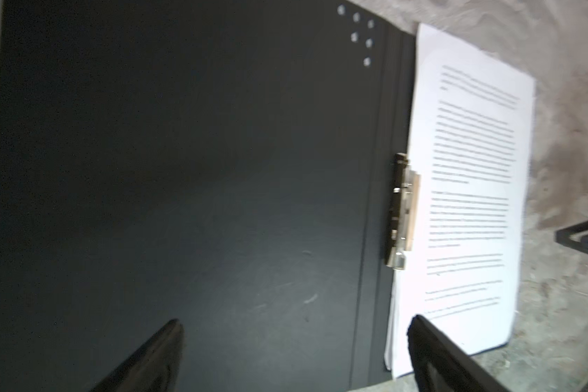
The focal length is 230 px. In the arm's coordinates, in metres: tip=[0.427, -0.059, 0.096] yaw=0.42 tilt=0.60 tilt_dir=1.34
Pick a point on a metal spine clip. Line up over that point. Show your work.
Metal spine clip: at (402, 212)
Where the gripper would land: (249, 272)
Gap right in the image: about 0.140 m
Gap up in the image: about 0.036 m
Image right, in the arm's axes = (cos(yaw), sin(yaw)) = (cos(0.42), sin(0.42)) = (0.913, 0.408)
Image up, in the arm's axes = (-sin(yaw), cos(yaw)) = (-0.408, 0.913)
Move = gap right * image right + gap up * image up = 0.140 * (0.913, 0.408) + 0.036 * (-0.408, 0.913) = (0.113, 0.090) m
New position = tip + move = (0.427, -0.059) + (0.113, 0.090) = (0.540, 0.031) m
Distance to move = sqrt(0.113^2 + 0.090^2) = 0.144 m
Lined up before moving (within 0.02 m)? 0.144 >= 0.02, so no
